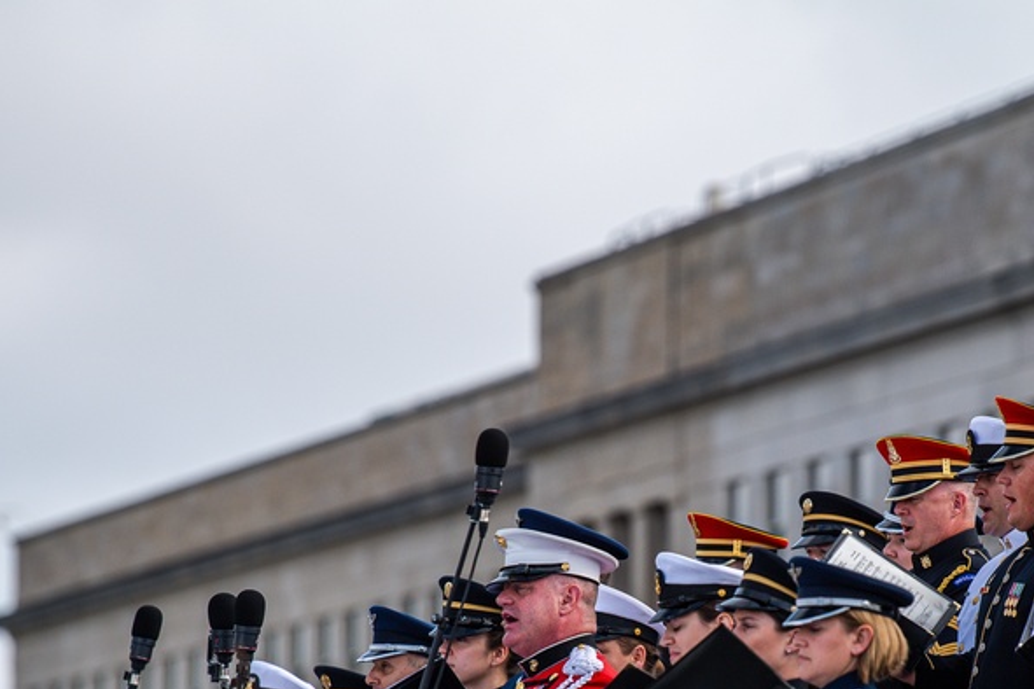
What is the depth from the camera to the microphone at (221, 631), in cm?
1857.7
